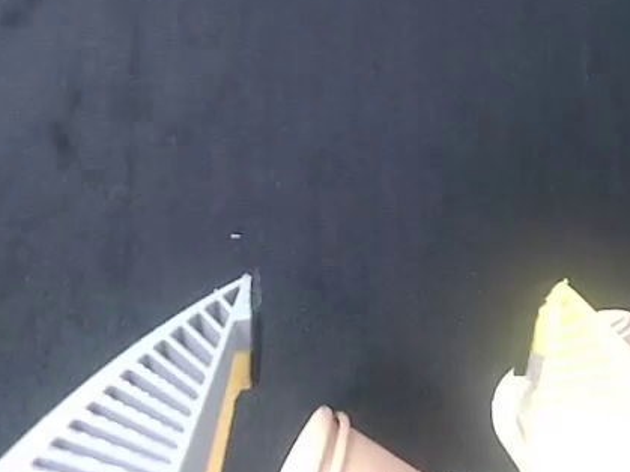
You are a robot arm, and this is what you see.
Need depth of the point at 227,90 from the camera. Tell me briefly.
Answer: Close to 27.4 cm.
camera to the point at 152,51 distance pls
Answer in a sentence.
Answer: It's roughly 27.7 cm from the lens.
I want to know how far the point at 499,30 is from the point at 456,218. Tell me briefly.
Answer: Around 8.0 cm.
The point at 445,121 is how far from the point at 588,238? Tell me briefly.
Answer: roughly 7.1 cm
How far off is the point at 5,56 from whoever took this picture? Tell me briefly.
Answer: Somewhere near 27.9 cm.
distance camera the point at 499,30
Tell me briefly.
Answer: Estimated at 27.3 cm.
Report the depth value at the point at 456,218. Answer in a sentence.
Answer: It's 26.5 cm away.
